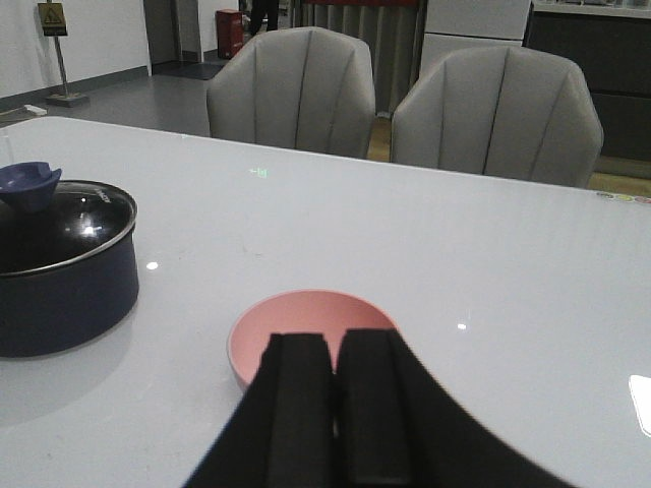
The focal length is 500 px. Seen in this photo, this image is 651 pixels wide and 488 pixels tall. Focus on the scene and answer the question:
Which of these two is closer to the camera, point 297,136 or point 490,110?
point 490,110

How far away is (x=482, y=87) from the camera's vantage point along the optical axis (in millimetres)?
1247

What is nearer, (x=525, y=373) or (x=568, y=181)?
(x=525, y=373)

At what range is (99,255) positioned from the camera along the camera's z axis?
0.42 meters

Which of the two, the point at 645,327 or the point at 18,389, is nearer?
the point at 18,389

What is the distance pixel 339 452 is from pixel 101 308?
16.63 inches

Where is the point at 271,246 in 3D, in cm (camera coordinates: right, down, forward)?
(-6.5, 1.8, 62.4)

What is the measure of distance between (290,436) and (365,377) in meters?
0.02

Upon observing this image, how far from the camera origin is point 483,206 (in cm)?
75.9

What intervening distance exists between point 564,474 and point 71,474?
0.34 m

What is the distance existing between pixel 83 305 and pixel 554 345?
1.409ft

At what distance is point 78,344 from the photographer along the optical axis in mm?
447

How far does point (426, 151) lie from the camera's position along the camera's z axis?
1.26 metres

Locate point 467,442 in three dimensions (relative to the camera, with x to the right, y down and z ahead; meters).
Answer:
(0.021, 0.031, 0.074)

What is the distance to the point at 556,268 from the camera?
604 mm

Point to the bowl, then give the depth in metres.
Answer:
(294, 320), 0.436 metres

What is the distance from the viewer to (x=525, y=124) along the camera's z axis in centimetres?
121.2

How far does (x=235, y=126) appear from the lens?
1413 millimetres
